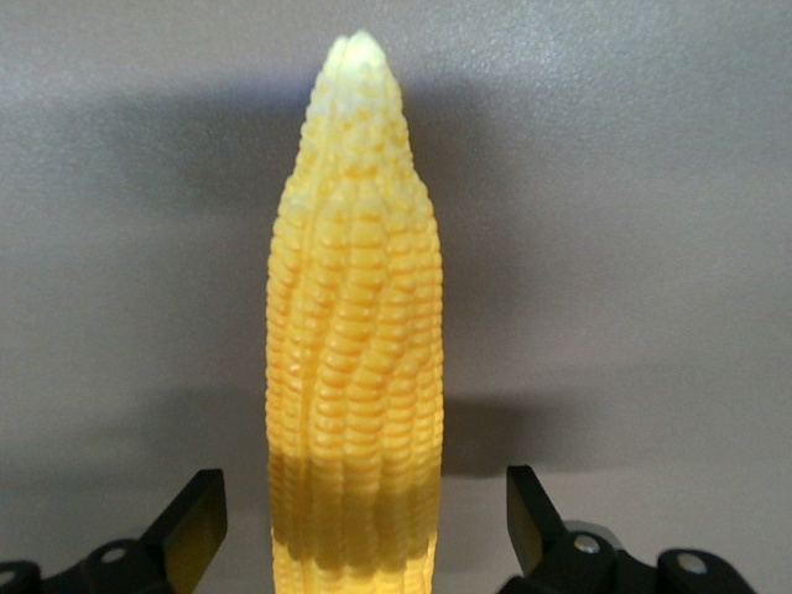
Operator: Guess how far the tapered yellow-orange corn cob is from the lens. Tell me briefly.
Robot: It's roughly 4.1 in from the lens.
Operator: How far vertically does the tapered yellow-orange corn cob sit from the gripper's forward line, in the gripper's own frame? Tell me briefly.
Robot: Move 2.7 in up.
